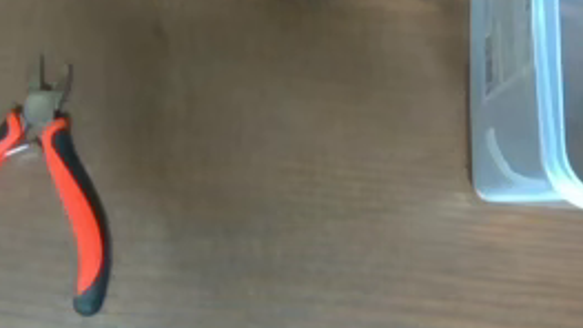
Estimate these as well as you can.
(1) What's the camera depth reading for the point at (x=355, y=180) (cm)?
Solution: 32.8
(2) Report the depth value at the point at (x=377, y=134). I need it in cm.
Solution: 33.2
(3) Give me the depth of the point at (x=5, y=142). I need it in cm.
Solution: 29.9
(4) Tell me how far into the scene the point at (x=54, y=162) sits, measured from the camera. I need it in cm.
Solution: 30.3
(5) need distance the point at (x=517, y=149) to the point at (x=114, y=287)
I need it in cm.
Solution: 17.3
